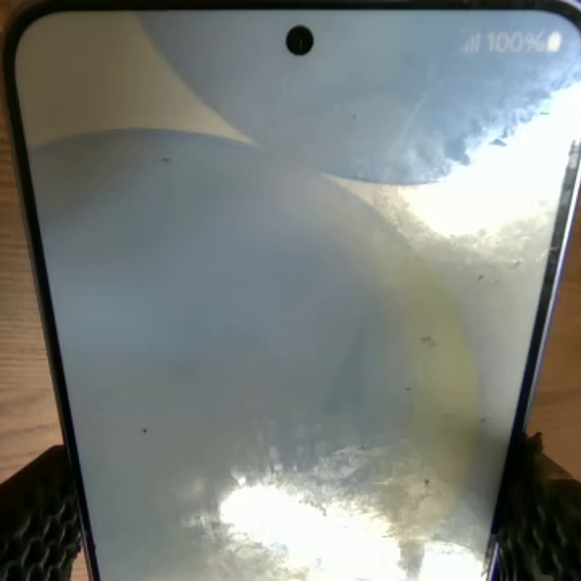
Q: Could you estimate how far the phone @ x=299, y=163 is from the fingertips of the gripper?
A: Something like 5.7 centimetres.
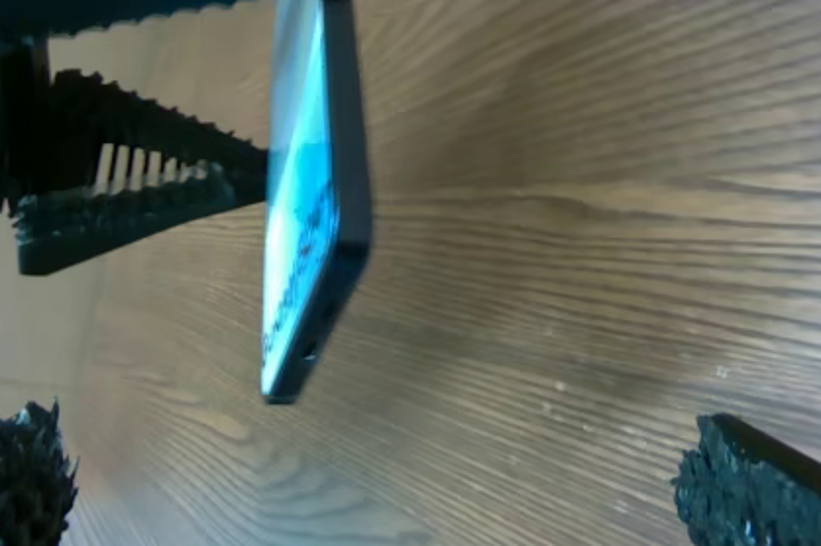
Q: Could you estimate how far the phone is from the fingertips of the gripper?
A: Something like 3.9 centimetres.
